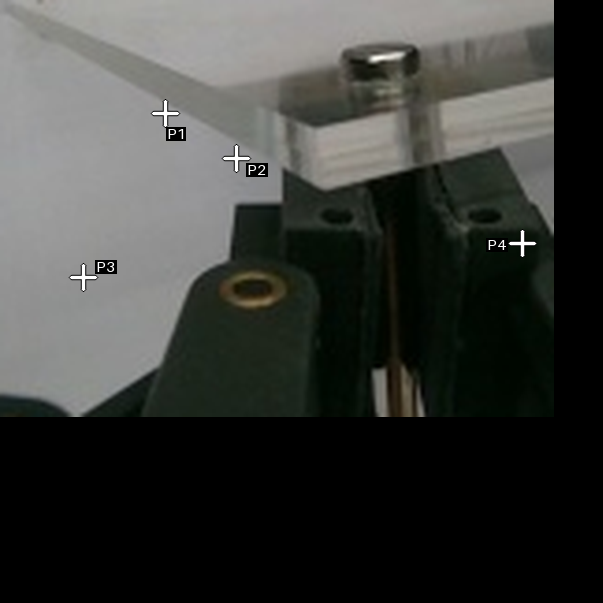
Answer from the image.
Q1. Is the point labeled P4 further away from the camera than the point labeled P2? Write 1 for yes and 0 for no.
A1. 0

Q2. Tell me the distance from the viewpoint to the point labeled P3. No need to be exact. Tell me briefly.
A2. The point labeled P3 has a depth from the camera of 8 in.

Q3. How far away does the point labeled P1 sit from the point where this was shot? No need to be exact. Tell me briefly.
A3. From the lens, the point labeled P1 is about 10 in away.

